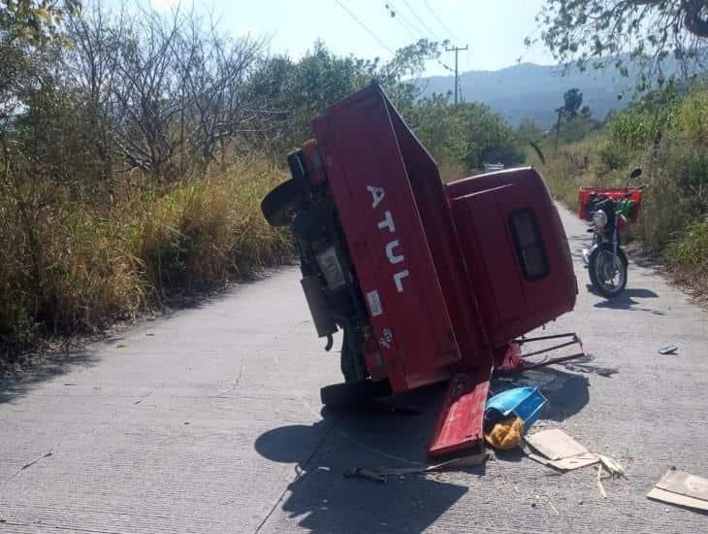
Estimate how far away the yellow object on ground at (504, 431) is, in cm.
498.0
